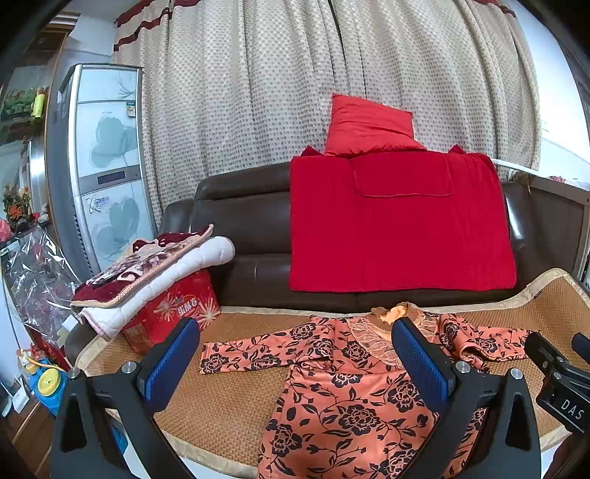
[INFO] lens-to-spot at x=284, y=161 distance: 103.0 cm
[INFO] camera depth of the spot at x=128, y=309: 39.9 cm
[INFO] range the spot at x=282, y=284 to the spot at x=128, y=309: 51.5 cm
